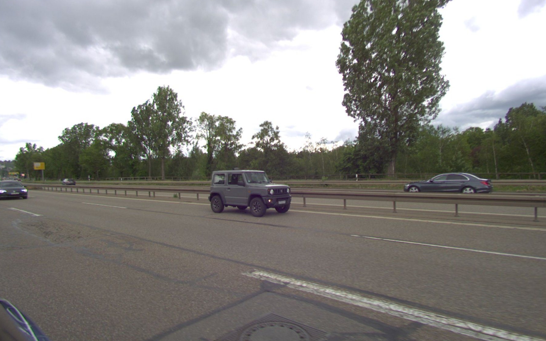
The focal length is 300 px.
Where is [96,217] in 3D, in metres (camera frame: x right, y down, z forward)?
(-6.49, 1.70, 11.06)

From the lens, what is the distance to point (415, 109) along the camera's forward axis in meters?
30.1

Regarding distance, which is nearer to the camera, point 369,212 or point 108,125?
point 369,212

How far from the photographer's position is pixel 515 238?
6658mm

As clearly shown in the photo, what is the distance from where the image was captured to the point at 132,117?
61.5m

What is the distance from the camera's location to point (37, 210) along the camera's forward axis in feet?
47.4

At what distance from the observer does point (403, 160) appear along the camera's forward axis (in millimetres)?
38876

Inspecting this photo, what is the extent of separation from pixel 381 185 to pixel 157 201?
19458mm

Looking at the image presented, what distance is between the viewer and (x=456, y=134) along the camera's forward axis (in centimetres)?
3676

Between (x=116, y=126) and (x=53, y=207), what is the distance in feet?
226

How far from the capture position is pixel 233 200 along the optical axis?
1175 centimetres

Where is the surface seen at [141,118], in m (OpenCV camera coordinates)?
(-26.57, -10.19, 60.85)

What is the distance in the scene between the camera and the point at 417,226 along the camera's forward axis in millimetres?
8501

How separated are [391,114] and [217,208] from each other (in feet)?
82.7

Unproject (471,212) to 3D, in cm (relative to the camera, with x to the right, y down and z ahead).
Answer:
(710, 145, 1101)

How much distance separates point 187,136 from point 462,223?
61.2 meters

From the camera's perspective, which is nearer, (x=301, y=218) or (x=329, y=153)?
(x=301, y=218)

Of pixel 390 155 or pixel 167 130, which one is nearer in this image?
pixel 390 155

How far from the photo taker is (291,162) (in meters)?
47.8

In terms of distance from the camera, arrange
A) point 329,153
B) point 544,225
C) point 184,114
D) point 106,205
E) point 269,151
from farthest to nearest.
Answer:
point 184,114
point 269,151
point 329,153
point 106,205
point 544,225

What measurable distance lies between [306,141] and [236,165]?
44.5 ft

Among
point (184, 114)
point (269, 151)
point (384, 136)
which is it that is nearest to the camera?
point (384, 136)

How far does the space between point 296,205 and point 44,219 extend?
33.5 feet
